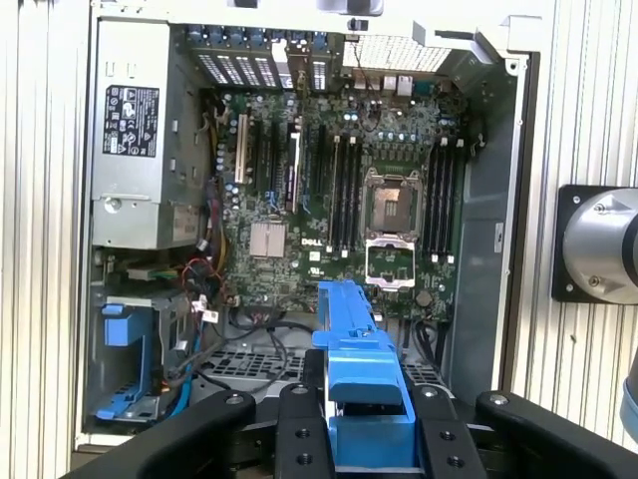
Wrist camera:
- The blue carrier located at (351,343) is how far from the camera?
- 128 millimetres
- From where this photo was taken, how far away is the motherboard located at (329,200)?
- 517 millimetres
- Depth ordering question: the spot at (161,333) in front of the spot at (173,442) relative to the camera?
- No
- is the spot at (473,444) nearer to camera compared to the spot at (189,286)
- Yes
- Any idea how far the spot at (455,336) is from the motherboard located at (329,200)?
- 243 millimetres
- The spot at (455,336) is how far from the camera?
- 516 millimetres
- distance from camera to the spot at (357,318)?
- 163 millimetres
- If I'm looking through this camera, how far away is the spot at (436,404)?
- 105 millimetres
